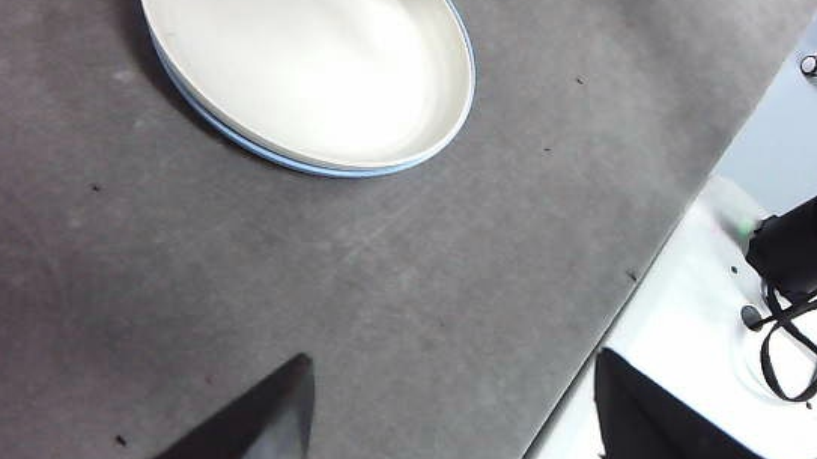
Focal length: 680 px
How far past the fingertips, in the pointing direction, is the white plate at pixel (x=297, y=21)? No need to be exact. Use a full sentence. For the fingertips to be even with the white plate at pixel (x=297, y=21), the arm must advance 0.34 m.
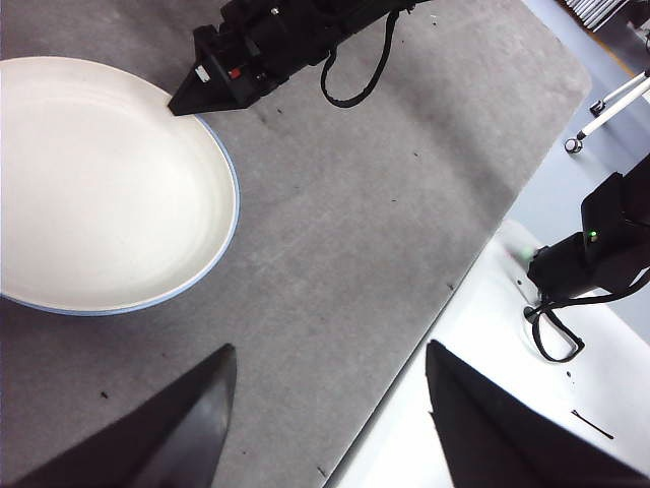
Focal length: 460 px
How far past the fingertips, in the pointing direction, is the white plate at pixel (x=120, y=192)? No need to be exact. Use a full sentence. For the fingertips to be even with the white plate, the arm must advance 0.22 m.
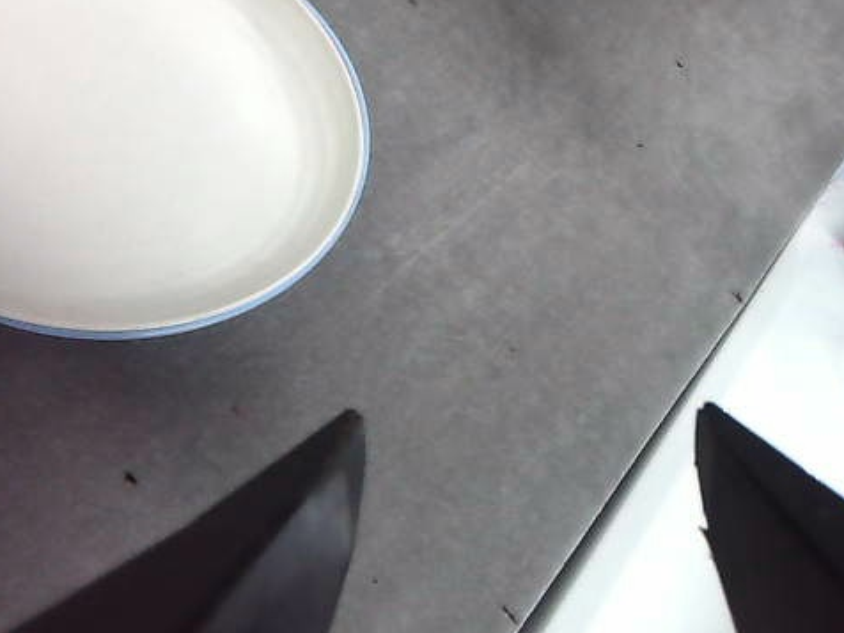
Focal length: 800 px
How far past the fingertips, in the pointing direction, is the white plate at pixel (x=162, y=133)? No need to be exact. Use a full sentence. For the fingertips to be even with the white plate, the arm must advance 0.20 m.
